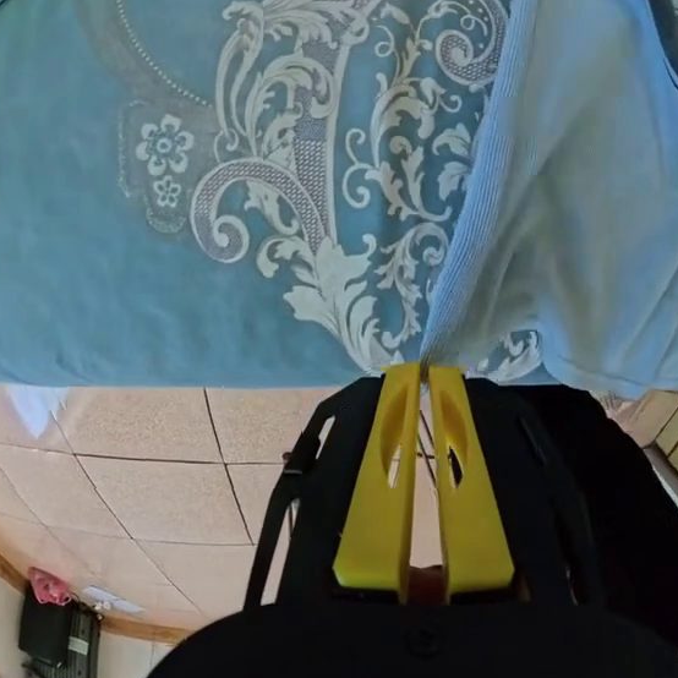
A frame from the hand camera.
distant one of the point at (400, 510), the point at (552, 217):
The point at (552, 217).
lens-to-light blue long sleeve shirt at (617, 187) distance:
20.1 cm.
the point at (584, 160) depth:
19.3 cm.
the point at (596, 268) camera depth:
23.5 cm.
depth of the point at (217, 184):
21.2 cm.
the point at (348, 268) z distance from camera:
24.4 cm.
